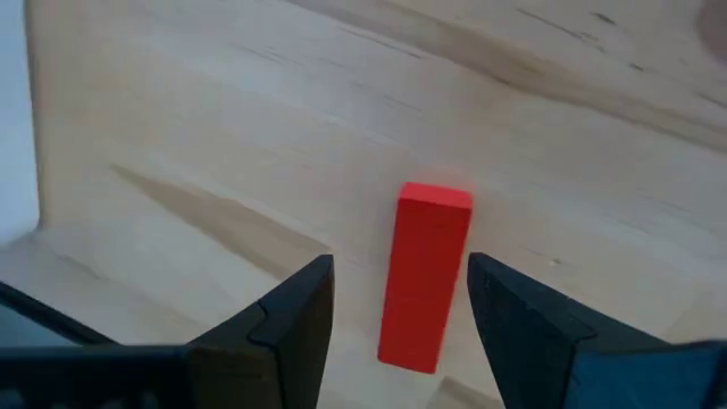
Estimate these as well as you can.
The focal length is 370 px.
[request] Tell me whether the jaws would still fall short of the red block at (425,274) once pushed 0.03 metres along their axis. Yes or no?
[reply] no
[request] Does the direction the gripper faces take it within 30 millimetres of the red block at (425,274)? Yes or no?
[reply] yes
